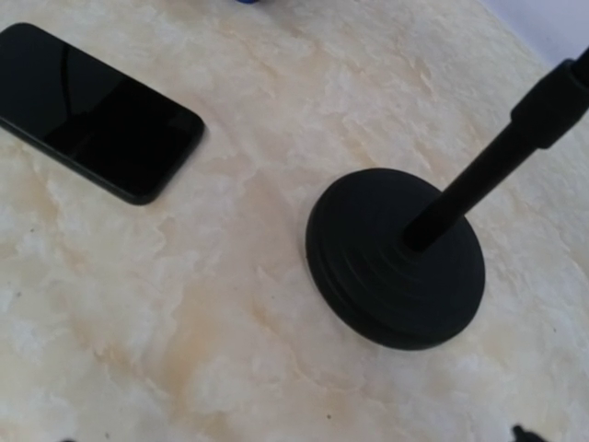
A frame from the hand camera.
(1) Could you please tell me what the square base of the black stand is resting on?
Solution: The base is round; it's on a cream, marble-patterned surface.
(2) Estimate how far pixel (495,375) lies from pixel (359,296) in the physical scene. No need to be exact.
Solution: The vector from pixel (359,296) to pixel (495,375) has a length of 101 mm.
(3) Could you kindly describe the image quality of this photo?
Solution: The photo is slightly soft and grainy, but the main objects are still easy to make out.
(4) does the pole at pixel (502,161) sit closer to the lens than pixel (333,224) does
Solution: Yes.
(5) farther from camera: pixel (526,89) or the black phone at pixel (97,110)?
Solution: Comparing pixel (526,89) with the black phone at pixel (97,110), the object at greater depth is pixel (526,89).
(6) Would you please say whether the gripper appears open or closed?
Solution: The gripper appears open, with dark tips just visible far apart at the bottom edge.
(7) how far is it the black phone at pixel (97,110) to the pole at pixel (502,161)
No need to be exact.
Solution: As the crow flies, the black phone at pixel (97,110) to the pole at pixel (502,161) is 212 mm.
